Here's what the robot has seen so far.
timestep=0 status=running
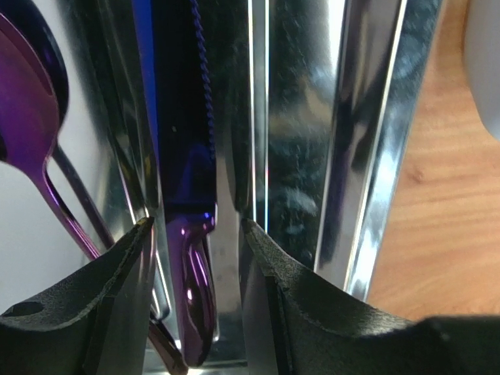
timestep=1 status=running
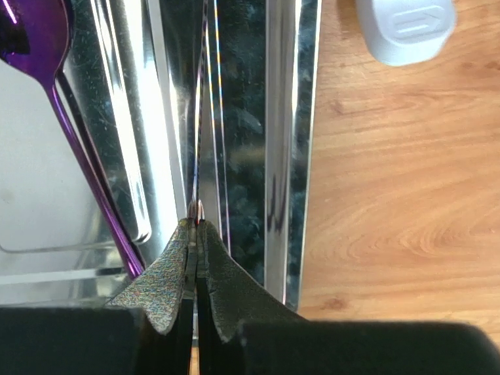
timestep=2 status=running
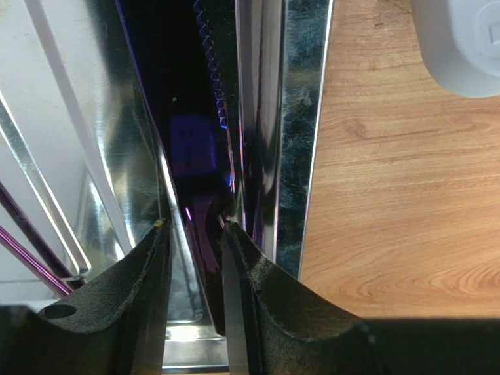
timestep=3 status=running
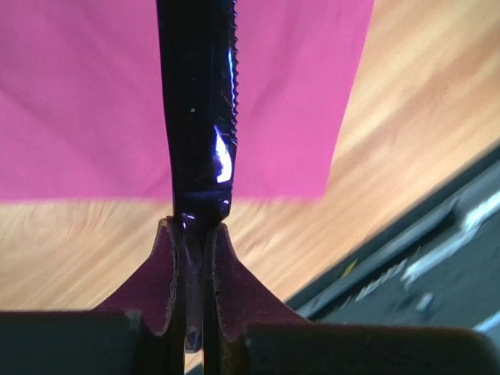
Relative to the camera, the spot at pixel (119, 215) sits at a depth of 24.2 centimetres.
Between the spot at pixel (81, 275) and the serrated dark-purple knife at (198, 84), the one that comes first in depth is the serrated dark-purple knife at (198, 84).
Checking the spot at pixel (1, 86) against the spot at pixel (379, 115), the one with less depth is the spot at pixel (1, 86).
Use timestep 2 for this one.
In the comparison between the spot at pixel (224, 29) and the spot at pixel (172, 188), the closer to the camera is the spot at pixel (224, 29).
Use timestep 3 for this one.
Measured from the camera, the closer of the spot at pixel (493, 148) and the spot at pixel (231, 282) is the spot at pixel (231, 282).
